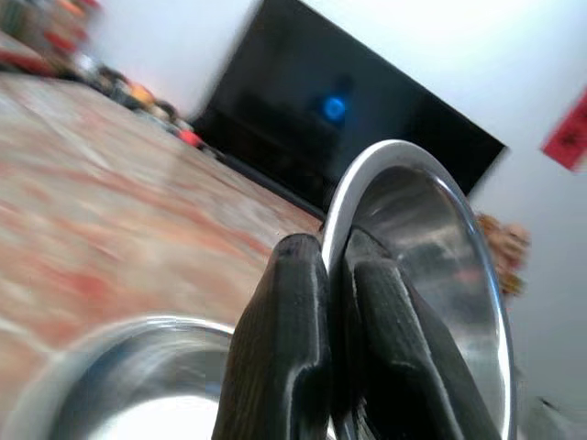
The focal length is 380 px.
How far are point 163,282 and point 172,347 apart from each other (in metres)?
0.13

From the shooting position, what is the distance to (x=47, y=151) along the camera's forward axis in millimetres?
420

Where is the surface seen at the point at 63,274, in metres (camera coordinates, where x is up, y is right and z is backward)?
(-0.037, -0.173, -0.271)

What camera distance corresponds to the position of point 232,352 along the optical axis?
0.06 meters

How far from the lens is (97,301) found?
0.27 m

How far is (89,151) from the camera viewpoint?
488 mm

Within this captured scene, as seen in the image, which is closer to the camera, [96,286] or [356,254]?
[356,254]

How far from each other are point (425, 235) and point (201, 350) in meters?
0.14

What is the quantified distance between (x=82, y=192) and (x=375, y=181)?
1.193 feet

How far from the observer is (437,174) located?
0.493 feet

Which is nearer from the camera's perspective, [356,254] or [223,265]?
[356,254]

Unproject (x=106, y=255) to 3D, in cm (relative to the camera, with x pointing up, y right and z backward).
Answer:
(-2.7, -16.5, -31.7)

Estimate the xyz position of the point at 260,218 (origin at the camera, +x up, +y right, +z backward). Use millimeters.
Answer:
(9, -69, -651)

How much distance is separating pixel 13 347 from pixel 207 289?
0.565 ft

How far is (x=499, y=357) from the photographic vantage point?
6.32 inches

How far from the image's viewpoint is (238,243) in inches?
19.61

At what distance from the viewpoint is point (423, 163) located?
0.14m

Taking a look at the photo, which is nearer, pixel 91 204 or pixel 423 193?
pixel 423 193

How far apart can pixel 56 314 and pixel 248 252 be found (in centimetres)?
26.8

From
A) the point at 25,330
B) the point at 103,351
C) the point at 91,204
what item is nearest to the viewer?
the point at 103,351

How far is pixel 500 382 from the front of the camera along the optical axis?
6.15 inches

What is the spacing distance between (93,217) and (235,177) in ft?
1.54

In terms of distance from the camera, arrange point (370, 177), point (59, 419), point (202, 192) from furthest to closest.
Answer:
point (202, 192) > point (59, 419) > point (370, 177)
